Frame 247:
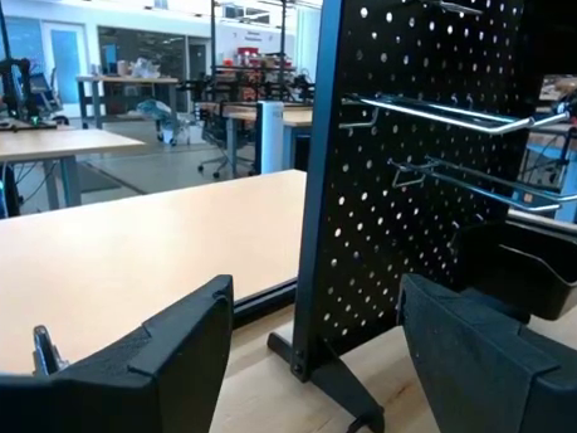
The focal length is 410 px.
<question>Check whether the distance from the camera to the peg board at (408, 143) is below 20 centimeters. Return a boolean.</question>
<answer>False</answer>
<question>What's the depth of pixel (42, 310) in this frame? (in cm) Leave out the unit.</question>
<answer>42.9</answer>
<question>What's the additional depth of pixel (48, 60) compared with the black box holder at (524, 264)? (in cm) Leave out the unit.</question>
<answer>397.6</answer>
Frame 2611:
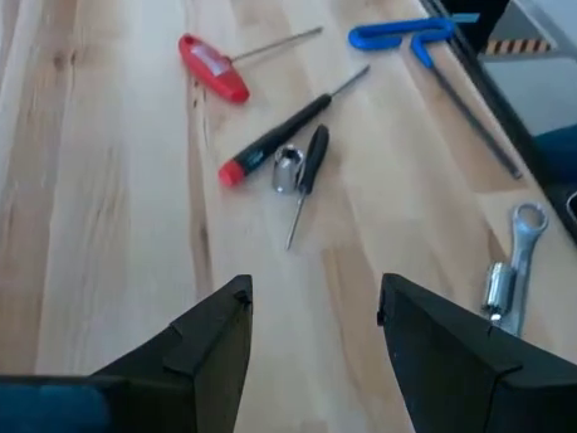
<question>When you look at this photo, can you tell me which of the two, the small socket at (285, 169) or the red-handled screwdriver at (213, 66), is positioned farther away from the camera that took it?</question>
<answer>red-handled screwdriver</answer>
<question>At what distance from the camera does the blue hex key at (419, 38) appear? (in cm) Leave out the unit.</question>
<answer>35.4</answer>
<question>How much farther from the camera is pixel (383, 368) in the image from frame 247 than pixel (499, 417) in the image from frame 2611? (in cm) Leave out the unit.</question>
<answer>31.3</answer>
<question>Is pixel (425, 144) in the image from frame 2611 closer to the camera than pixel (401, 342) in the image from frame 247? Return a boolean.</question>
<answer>True</answer>
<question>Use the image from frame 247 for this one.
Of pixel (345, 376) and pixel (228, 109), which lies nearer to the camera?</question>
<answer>pixel (345, 376)</answer>
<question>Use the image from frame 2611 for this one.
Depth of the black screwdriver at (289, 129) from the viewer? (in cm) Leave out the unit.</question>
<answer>27.7</answer>
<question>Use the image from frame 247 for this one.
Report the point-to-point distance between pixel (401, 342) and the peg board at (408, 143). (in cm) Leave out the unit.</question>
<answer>20.3</answer>
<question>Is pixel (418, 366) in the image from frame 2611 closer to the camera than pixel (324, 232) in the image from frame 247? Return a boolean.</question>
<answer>True</answer>
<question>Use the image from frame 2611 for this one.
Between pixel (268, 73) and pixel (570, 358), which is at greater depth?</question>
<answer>pixel (268, 73)</answer>
